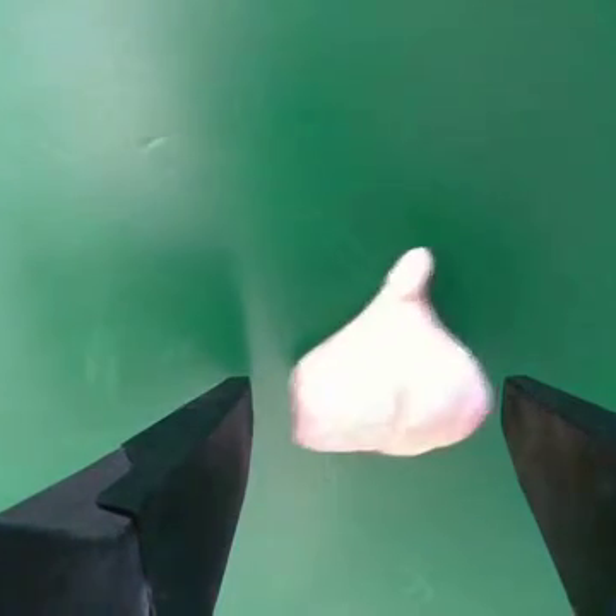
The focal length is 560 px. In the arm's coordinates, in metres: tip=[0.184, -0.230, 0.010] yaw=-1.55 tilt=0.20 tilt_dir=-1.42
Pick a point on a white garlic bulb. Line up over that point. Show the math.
White garlic bulb: at (392, 377)
Spot straight below the gripper: (377, 409)
Error right in the picture ≈ 0.002 m
Error up in the picture ≈ 0.008 m
Picture right, in the arm's axes = (cos(yaw), sin(yaw)) = (cos(-1.55), sin(-1.55)) = (0.021, -1.000)
Picture up, in the arm's axes = (-sin(yaw), cos(yaw)) = (1.000, 0.021)
Move = error right × picture right + error up × picture up = 0.002 × (0.021, -1.000) + 0.008 × (1.000, 0.021) = (0.008, -0.002) m
New position = tip + move = (0.184, -0.230) + (0.008, -0.002) = (0.192, -0.232) m
Distance to move = √(0.008² + (-0.002)²) = 0.008 m
Lined up already (within 0.02 m)? 0.008 < 0.02, so yes
